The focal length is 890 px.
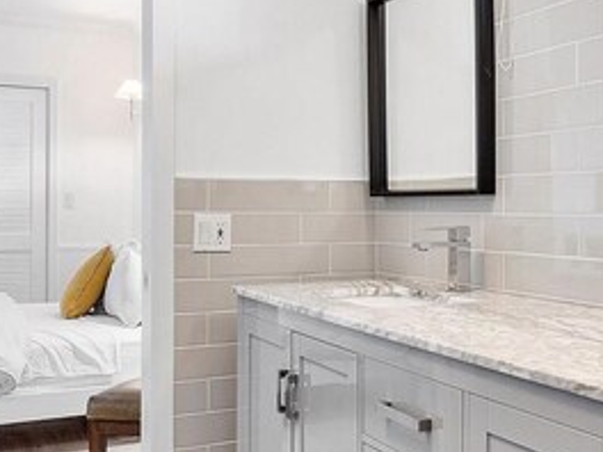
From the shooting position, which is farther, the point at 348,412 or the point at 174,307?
the point at 174,307

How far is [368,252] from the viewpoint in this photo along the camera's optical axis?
9.76 feet

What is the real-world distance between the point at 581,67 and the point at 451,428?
3.14 feet

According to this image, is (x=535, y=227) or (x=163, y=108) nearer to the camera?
(x=535, y=227)

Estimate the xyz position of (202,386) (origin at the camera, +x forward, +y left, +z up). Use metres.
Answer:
(2.77, 0.29, -0.48)

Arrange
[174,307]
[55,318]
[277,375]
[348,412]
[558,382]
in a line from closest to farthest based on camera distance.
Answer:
[558,382], [348,412], [277,375], [174,307], [55,318]

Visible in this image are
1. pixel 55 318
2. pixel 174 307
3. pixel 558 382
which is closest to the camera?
pixel 558 382

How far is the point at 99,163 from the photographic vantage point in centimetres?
650

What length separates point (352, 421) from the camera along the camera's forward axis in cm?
189

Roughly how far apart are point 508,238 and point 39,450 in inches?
111

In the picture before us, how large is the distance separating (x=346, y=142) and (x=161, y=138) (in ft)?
1.99

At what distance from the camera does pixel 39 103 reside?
633 cm

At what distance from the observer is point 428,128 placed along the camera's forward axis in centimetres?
260

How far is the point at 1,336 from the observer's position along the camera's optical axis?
4.20 metres

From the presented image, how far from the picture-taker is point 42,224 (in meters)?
6.35

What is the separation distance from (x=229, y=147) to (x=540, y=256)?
3.52 ft

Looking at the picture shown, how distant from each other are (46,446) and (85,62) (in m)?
3.01

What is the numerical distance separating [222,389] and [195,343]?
0.17 meters

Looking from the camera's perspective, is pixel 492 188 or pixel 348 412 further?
pixel 492 188

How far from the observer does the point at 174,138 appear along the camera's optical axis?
273 centimetres

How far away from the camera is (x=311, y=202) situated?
9.50 feet

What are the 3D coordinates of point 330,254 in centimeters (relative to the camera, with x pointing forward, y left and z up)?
(293, -10, -9)

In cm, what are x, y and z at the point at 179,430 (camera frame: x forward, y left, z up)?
(275, 35, -61)
